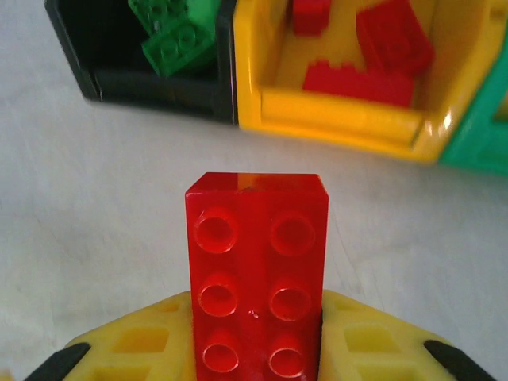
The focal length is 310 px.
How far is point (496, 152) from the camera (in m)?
0.163
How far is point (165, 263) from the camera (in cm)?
23.5
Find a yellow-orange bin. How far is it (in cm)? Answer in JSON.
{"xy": [464, 29], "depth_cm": 15.4}
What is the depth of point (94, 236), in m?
0.249
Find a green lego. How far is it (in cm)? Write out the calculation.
Position in the image: (184, 45)
Edges: (152, 64), (207, 33)
Apparent size = sqrt((207 - 152)**2 + (64 - 33)**2) = 63 px
Real size ~ 4.6 cm
Depth = focal length * real size / apparent size = 310 * 4.6 / 63 = 22.6 cm
